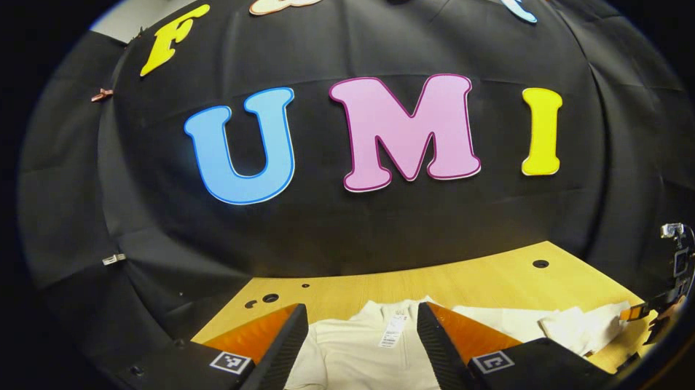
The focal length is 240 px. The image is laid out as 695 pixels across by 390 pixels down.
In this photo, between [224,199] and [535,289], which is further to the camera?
[224,199]

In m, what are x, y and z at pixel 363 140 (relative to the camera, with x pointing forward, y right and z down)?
(0.533, 0.036, -0.147)

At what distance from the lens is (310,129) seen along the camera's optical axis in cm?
53.3

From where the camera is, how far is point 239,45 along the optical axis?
1.569 ft

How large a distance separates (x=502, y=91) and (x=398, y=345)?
756mm

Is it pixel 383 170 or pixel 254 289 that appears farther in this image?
pixel 254 289

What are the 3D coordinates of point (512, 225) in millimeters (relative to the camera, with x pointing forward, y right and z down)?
(577, 501, 102)

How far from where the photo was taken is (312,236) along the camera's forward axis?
2.099 feet

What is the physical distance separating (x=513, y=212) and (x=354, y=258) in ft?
1.669

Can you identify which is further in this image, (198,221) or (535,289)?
(198,221)

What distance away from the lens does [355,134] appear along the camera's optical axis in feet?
1.741

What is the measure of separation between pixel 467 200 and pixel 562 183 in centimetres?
39.4

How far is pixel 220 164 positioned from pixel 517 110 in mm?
840

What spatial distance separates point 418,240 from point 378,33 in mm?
658

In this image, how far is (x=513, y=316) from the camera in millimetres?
332

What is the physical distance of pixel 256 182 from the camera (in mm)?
567

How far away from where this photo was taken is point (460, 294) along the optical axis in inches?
19.20

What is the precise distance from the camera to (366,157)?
54.4 cm

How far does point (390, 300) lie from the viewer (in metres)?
0.531

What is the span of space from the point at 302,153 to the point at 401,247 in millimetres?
389

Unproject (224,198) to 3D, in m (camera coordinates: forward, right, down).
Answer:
(0.582, -0.340, 0.008)
